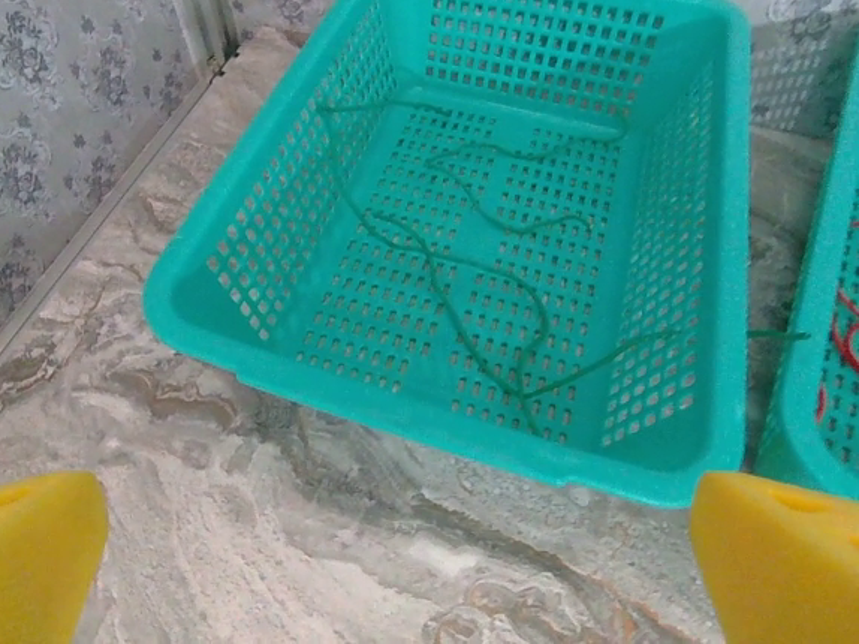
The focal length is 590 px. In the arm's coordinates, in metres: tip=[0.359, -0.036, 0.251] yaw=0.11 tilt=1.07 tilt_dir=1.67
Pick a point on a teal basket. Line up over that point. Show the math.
Teal basket: pixel (276, 208)
Where the gripper would land: (391, 638)
Error right in the image ≈ -0.067 m
Error up in the image ≈ 0.211 m
Image right, in the arm's axes = (cos(yaw), sin(yaw)) = (cos(0.11), sin(0.11)) = (0.994, 0.110)
Image up, in the arm's axes = (-sin(yaw), cos(yaw)) = (-0.110, 0.994)
Move = error right × image right + error up × image up = -0.067 × (0.994, 0.110) + 0.211 × (-0.110, 0.994) = (-0.090, 0.202) m
Goal = tip + move = (0.359, -0.036) + (-0.090, 0.202) = (0.269, 0.166) m
Length of the move = √((-0.090)² + 0.202²) = 0.221 m
Lined up before moving (within 0.02 m)? 0.221 ≥ 0.02, so no
